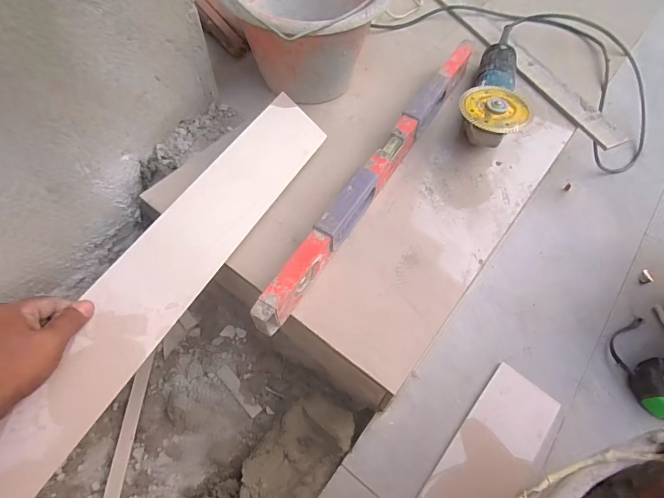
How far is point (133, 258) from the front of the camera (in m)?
0.43

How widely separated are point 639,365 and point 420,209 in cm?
37.4

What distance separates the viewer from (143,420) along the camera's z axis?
21.76 inches

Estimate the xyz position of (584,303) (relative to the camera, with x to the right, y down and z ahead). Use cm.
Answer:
(38.8, 8.5, 58.4)

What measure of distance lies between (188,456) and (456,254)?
452 millimetres

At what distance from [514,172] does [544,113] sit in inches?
5.88

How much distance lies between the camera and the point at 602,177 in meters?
0.71

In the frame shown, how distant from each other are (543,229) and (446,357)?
0.968 ft

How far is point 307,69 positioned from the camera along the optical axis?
57.5 centimetres

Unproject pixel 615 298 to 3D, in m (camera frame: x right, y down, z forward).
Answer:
(0.441, 0.077, 0.588)

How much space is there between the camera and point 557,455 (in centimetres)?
47.3

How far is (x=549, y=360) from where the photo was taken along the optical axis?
54.3cm

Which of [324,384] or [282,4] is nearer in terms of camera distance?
[324,384]

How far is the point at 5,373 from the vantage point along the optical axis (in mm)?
318

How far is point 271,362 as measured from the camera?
0.58 m

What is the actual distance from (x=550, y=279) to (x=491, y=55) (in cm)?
38.0

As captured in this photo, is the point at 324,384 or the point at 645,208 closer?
the point at 324,384

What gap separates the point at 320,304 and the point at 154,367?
0.29 m

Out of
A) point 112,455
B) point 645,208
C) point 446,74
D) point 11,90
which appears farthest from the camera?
point 645,208

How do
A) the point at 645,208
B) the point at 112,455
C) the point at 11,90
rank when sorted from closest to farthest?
1. the point at 11,90
2. the point at 112,455
3. the point at 645,208

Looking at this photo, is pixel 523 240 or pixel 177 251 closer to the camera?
pixel 177 251

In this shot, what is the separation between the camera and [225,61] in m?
0.70

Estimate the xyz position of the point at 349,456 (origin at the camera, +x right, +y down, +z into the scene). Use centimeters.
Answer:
(2.3, 25.3, 47.2)
